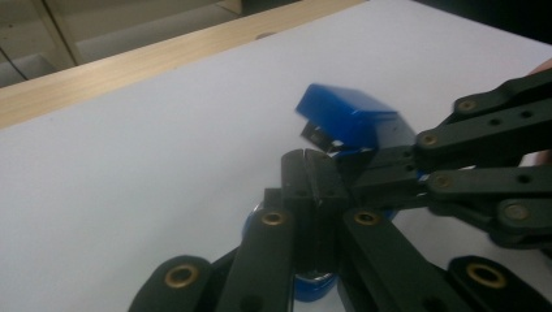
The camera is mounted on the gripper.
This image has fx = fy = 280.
1. Tell me the distance from the camera to the raised lid @ x=352, y=120. Answer in cm. A rough figure will do.
Somewhere near 9 cm.
2. Tell me the distance from the camera to the spot at pixel x=419, y=81. Answer in cm. A rough figure will do.
Somewhere near 29 cm.
3. Tell me the distance from the camera to the spot at pixel x=455, y=76. Answer in cm. A rough figure will do.
Somewhere near 30 cm.
